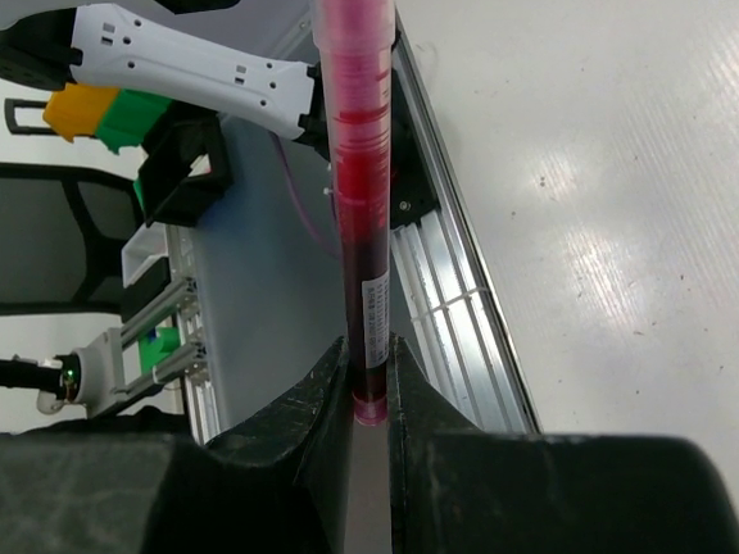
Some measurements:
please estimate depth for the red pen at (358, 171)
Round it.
About 8 centimetres.
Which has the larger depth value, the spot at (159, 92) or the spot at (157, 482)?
The spot at (159, 92) lies farther out.
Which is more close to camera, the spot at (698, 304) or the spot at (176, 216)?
The spot at (698, 304).
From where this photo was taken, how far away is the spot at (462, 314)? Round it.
Estimated at 52 centimetres.
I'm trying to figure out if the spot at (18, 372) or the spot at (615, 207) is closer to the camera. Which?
The spot at (615, 207) is nearer.
